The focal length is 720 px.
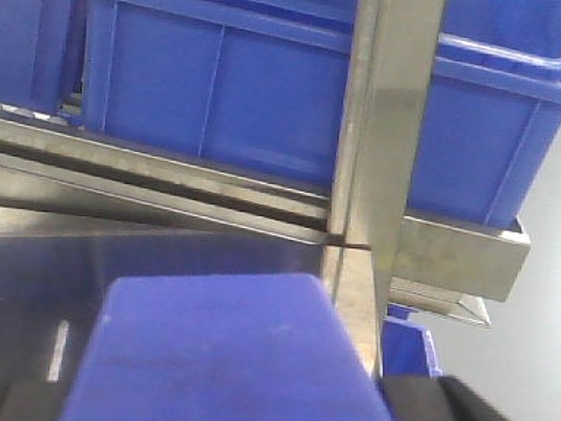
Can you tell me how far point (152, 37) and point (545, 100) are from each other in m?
0.369

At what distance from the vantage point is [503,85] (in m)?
0.685

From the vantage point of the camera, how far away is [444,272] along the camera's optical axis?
2.470ft

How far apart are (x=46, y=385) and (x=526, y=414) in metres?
1.897

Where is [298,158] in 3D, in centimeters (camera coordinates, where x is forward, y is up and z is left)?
(74.2, 5.3, -1.8)

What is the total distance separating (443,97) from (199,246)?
27.1 cm

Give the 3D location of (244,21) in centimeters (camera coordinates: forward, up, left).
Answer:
(68.0, 17.6, 3.4)

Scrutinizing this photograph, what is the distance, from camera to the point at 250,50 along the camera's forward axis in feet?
2.292

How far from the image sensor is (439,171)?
0.740 metres

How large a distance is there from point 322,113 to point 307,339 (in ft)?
2.075

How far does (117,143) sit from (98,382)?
65.6 cm

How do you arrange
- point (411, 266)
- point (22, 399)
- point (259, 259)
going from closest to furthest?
point (22, 399) < point (259, 259) < point (411, 266)

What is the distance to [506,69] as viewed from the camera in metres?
0.698

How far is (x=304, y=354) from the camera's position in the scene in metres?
0.097

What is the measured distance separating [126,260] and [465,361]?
5.137 ft

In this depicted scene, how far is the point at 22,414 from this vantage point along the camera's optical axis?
9.7cm

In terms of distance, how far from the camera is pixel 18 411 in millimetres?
98

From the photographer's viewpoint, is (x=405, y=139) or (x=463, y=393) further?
(x=405, y=139)

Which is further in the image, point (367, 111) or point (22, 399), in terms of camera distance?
point (367, 111)

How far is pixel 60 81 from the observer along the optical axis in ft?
2.530

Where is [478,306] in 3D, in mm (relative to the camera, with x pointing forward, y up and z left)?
(792, -103, -210)

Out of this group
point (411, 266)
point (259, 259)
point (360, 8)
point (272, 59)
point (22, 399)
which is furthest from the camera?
point (411, 266)

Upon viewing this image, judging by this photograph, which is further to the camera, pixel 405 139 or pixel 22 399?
pixel 405 139
